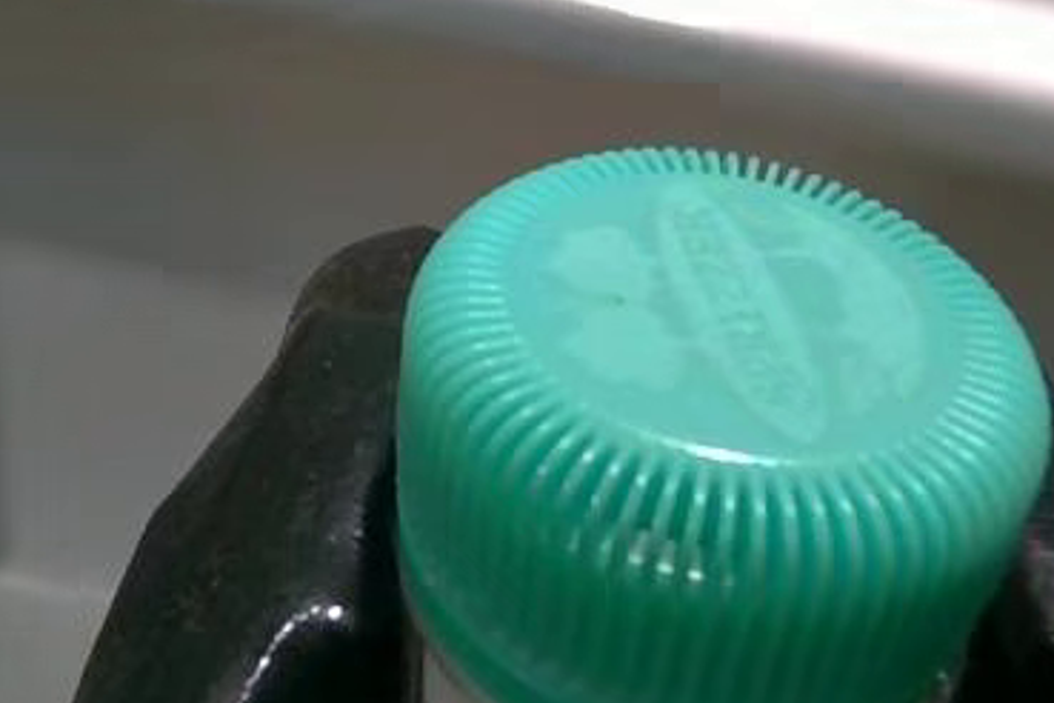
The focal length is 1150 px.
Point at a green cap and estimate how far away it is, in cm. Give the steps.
Pixel: (724, 427)
Edges: (405, 369), (1004, 568)
Size in pixels = sqrt((1004 - 405)^2 + (568 - 369)^2) = 631 px
Physical size: about 3.3 cm
Depth = focal length * physical size / size in pixels = 1150 * 3.3 / 631 = 6.0 cm
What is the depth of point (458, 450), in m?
0.06
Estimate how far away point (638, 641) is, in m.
0.05
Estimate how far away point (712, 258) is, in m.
0.07
